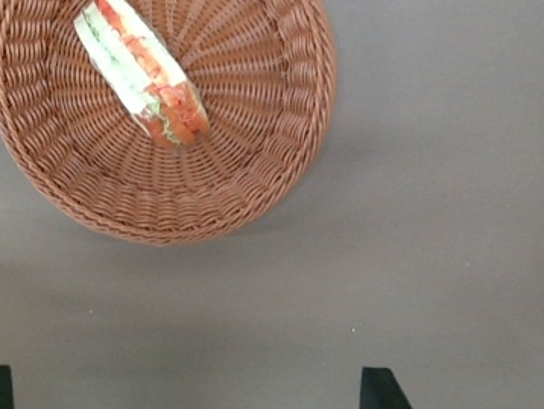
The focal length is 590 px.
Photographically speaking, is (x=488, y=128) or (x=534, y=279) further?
(x=534, y=279)

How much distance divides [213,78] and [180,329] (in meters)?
0.264

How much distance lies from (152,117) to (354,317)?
31.2cm

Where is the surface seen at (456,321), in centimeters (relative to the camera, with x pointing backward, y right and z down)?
(-62.5, 19.0, 12.1)

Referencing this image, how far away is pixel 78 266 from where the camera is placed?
59.3cm

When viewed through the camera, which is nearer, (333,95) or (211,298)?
(333,95)

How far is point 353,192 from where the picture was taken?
578 millimetres

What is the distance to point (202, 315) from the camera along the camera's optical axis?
0.614 meters

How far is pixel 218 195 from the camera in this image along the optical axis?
551mm

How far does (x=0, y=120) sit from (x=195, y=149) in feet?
0.567

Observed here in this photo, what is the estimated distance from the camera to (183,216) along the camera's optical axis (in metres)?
0.543

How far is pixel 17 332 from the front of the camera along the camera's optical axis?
613mm

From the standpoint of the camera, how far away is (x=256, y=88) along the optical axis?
53.6cm

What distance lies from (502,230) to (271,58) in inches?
11.17

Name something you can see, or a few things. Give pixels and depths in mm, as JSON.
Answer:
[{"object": "sandwich", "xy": [140, 67], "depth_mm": 439}, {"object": "basket", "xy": [253, 113], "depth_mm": 542}]

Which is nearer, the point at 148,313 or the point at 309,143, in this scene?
the point at 309,143

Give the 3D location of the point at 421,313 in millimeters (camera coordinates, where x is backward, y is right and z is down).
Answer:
(-621, 153, 112)

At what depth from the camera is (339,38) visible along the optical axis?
0.533 meters
